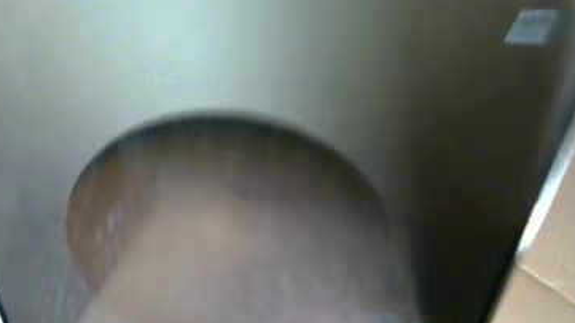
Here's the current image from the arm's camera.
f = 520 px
the spot at (494, 241) depth from viewpoint (mm): 79
Euclidean the spot at (488, 252)–the spot at (29, 18) (mm): 72
3D distance between the spot at (91, 311) and the spot at (91, 215) (mm): 18
the spot at (91, 215) camera depth (mm): 74
range to the spot at (29, 91) (mm): 66
the spot at (29, 91) ↔ the spot at (494, 241) distance (mm): 69
